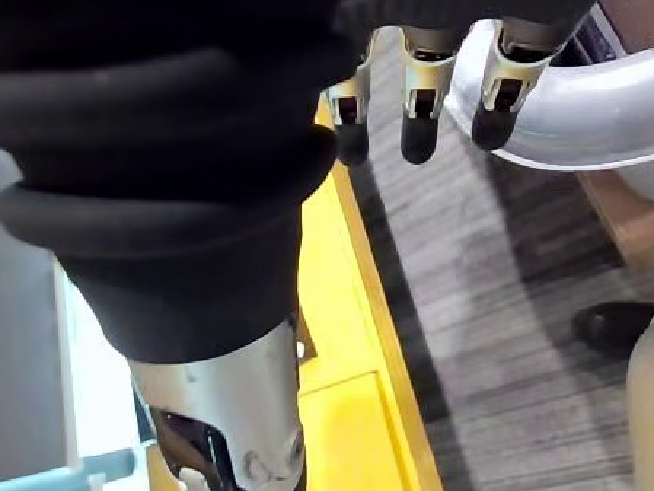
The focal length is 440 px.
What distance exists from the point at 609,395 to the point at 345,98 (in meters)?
0.569

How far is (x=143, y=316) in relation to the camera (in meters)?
0.062

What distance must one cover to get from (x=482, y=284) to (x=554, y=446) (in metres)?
0.231

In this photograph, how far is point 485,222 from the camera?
65.8 cm

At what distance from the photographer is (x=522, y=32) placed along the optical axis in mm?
112

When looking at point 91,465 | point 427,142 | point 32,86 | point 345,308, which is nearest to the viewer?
point 32,86

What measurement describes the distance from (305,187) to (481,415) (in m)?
0.648

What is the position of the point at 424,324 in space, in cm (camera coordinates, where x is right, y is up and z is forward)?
(15.5, -12.4, 69.0)

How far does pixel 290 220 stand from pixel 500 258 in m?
0.628

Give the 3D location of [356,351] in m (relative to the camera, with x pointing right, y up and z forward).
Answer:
(0.033, -0.120, 0.496)

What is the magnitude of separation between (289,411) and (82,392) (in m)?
1.129

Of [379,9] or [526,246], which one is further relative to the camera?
[526,246]

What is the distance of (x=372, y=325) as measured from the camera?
50.5cm

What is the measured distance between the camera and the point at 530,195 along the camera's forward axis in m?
0.625

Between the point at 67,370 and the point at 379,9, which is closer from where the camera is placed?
the point at 379,9

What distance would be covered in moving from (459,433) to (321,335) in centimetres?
28.0

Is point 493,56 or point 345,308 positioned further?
point 345,308

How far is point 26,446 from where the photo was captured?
36.34 inches

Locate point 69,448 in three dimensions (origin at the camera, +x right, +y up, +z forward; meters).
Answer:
(-0.560, -0.442, 0.990)

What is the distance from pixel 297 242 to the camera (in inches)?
2.83

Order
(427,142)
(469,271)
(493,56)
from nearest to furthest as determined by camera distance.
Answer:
(493,56) → (427,142) → (469,271)

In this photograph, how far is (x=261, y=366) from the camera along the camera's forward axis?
6.9 cm

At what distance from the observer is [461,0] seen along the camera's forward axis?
7.1 centimetres
